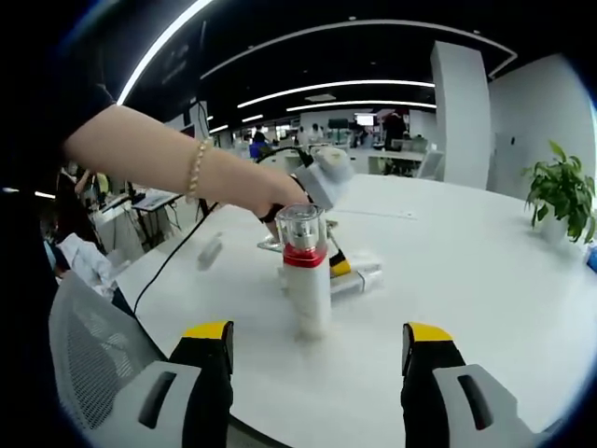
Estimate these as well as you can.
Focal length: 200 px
Along the camera's viewing axis, pixel <155, 303> is 0.28 m out.
Relative to the camera, pixel <423, 270> is deeper than pixel <254, 187> by 0.11 m.
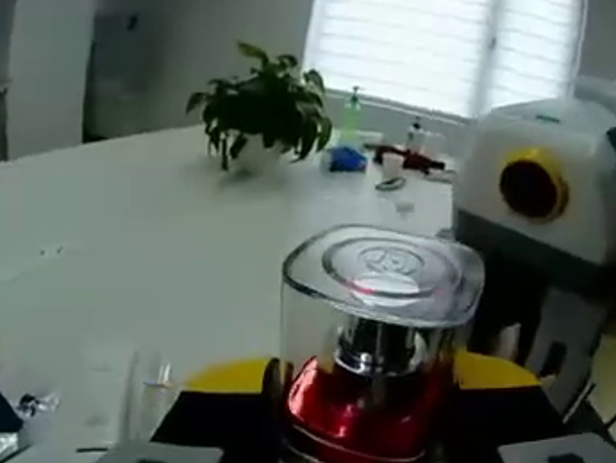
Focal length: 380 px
Along the camera's viewing axis, pixel <382, 326> is 0.07 m out.
Relative to the camera, pixel <440, 61> is deeper than pixel <81, 344> by 1.72 m.
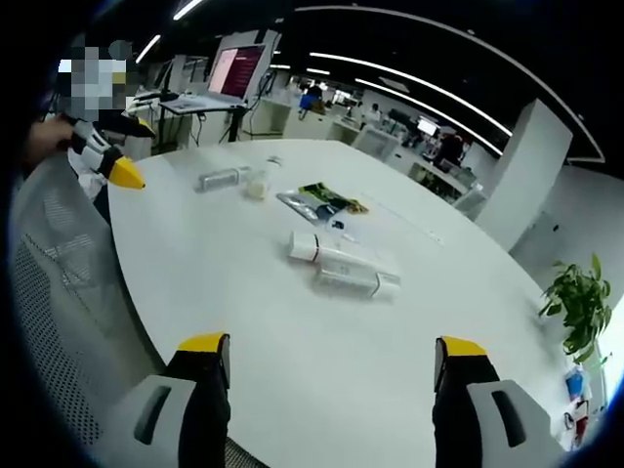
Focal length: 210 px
Along the camera's viewing axis, pixel <252, 164> is 0.52 m out.
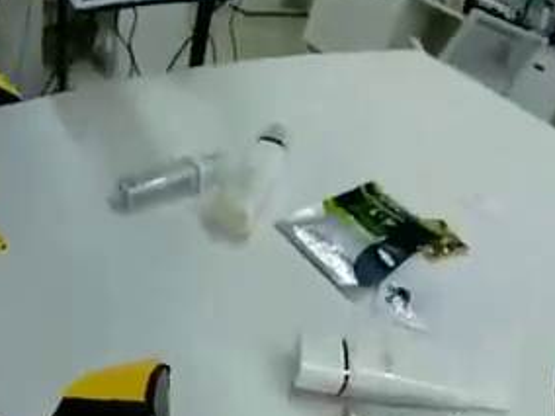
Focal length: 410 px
Along the camera's viewing axis, pixel <405, 356> is 0.32 m out.
